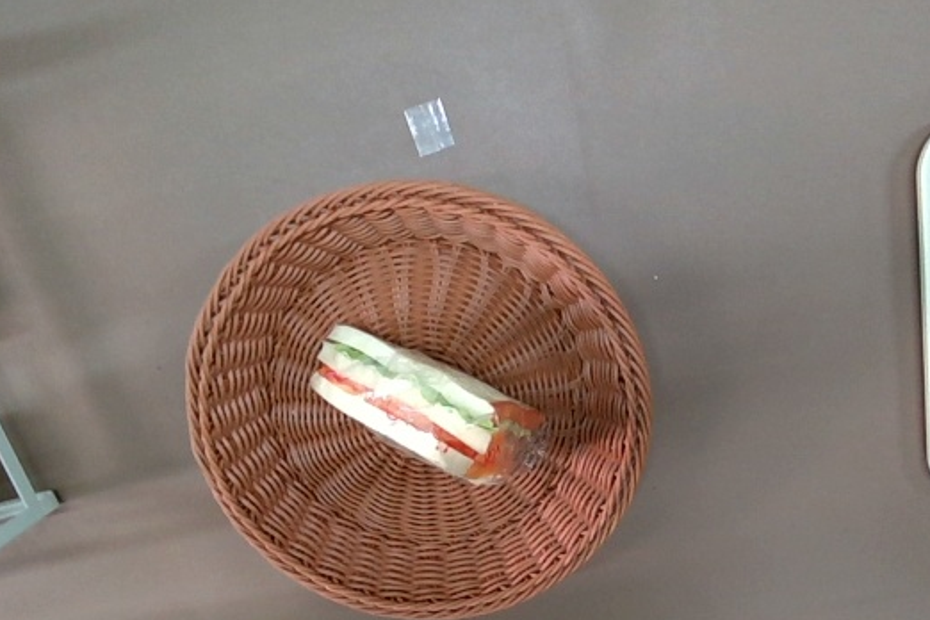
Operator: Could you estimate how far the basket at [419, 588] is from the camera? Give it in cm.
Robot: ~49.3 cm
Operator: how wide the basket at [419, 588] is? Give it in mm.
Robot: ~295 mm
